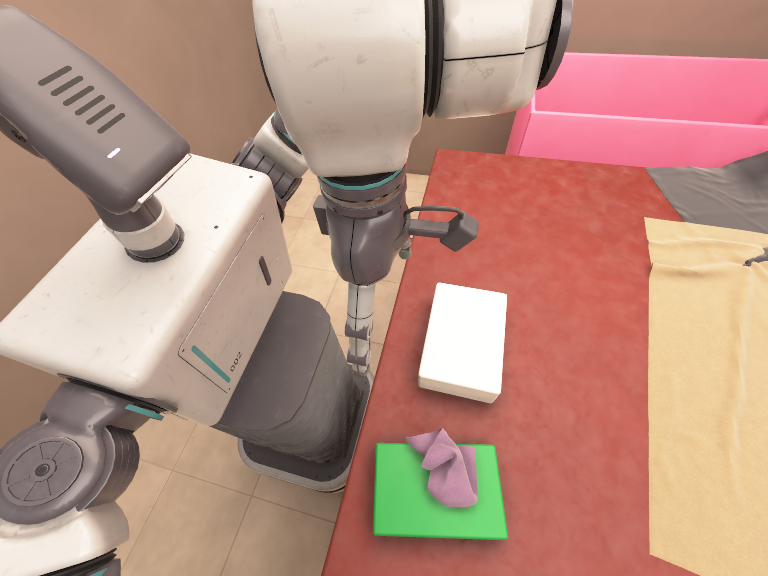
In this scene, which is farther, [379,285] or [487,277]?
[379,285]

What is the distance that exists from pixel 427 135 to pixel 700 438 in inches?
76.54

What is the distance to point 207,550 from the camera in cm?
126.7

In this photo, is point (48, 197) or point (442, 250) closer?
point (442, 250)

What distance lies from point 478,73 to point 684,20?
79.74 inches

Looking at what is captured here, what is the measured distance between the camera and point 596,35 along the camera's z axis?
4.933 ft

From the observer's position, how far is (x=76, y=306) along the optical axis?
1.224 ft

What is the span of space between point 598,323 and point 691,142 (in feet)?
2.83

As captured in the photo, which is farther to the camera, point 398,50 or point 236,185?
point 236,185

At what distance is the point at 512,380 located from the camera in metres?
0.81

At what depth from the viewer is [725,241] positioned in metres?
0.98

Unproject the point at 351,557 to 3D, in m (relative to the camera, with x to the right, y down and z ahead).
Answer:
(-0.063, 0.523, 0.644)

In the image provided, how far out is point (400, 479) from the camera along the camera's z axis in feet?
2.19

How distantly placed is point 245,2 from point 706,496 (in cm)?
268.5

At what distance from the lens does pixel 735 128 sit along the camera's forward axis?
1111 millimetres

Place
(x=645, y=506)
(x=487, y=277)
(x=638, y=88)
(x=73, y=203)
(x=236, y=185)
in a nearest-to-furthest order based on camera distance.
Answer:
(x=236, y=185)
(x=645, y=506)
(x=487, y=277)
(x=73, y=203)
(x=638, y=88)

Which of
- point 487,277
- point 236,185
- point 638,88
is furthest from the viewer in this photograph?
point 638,88

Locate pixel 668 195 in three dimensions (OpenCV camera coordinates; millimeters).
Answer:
(943, -307, 1101)

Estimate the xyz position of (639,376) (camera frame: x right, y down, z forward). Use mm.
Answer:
(610, 211, 793)

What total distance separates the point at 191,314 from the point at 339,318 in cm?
138.1

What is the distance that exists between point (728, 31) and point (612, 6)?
1.592ft

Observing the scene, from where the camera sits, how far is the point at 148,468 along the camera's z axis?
1439 millimetres

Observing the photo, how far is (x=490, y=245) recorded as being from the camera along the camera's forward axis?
1039 millimetres
